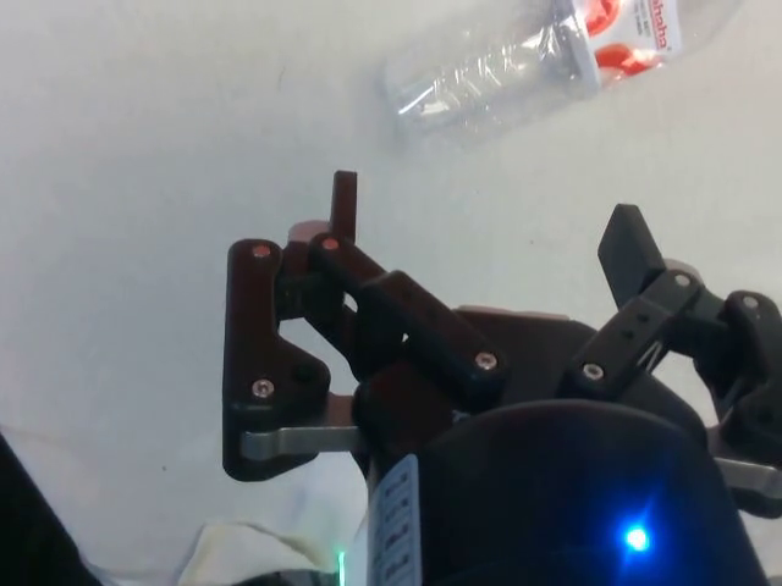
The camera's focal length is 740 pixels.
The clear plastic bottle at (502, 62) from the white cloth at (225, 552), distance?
approx. 53.9 cm
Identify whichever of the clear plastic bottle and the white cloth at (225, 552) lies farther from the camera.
the white cloth
